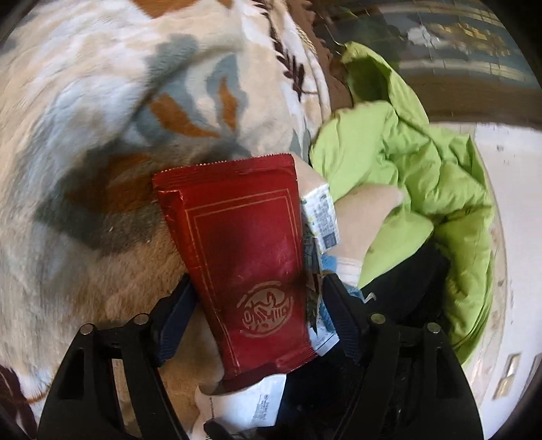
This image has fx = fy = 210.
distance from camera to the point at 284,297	5 inches.
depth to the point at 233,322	4 inches.
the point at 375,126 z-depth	10 inches.
